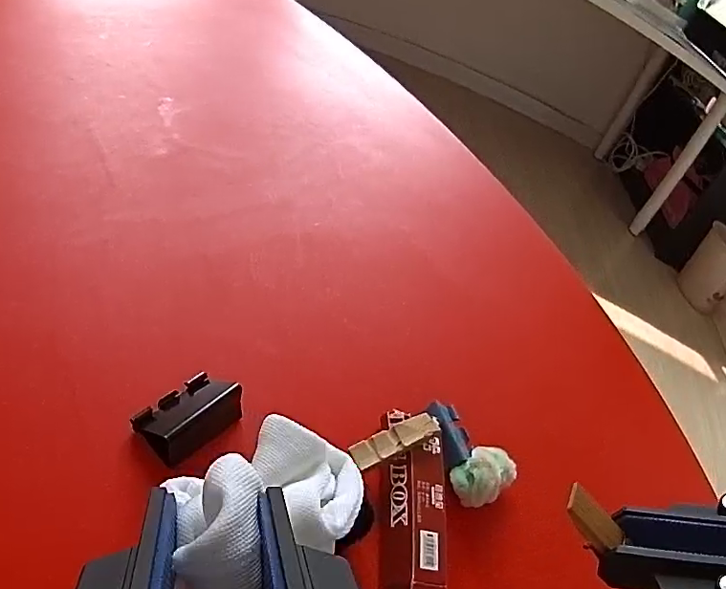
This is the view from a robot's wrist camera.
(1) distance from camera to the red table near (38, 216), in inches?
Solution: 10.7 in
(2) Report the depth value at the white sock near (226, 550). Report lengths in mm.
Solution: 99 mm
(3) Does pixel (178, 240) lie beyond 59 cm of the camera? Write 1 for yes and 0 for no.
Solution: 0
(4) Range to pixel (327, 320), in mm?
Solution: 294 mm
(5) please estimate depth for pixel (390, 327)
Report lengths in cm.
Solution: 30.9 cm
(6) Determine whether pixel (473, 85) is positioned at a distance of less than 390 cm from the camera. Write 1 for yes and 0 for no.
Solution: 1
